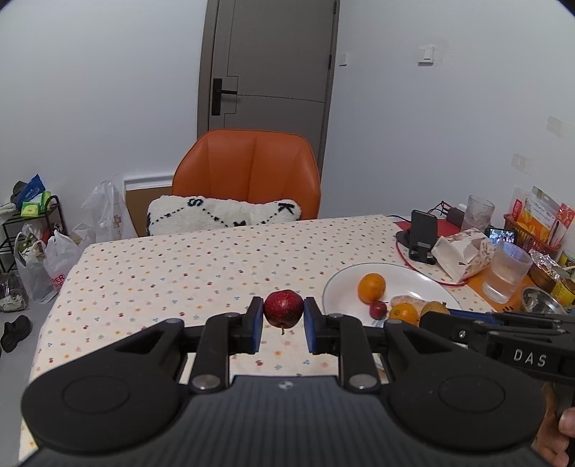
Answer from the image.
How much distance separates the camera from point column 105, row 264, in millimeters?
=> 393
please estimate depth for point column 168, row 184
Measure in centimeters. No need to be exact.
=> 152
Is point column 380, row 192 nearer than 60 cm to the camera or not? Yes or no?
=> No
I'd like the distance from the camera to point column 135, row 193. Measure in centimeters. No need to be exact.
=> 145
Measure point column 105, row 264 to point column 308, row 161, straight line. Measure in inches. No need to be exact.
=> 24
